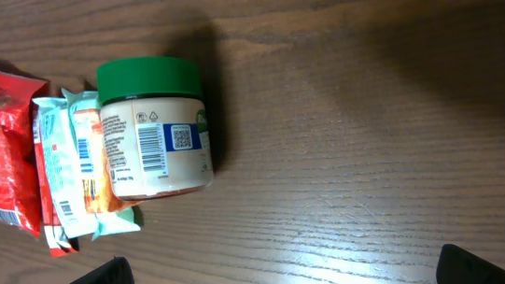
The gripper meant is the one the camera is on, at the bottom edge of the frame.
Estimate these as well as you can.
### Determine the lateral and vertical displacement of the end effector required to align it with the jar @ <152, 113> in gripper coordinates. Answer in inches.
left 2.9 inches / up 1.0 inches

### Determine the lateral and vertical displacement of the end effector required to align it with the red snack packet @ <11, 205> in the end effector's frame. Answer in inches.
left 10.2 inches / down 3.3 inches

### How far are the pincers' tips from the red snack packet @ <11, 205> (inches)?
12.8 inches

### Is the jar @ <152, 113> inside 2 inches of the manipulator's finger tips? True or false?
false

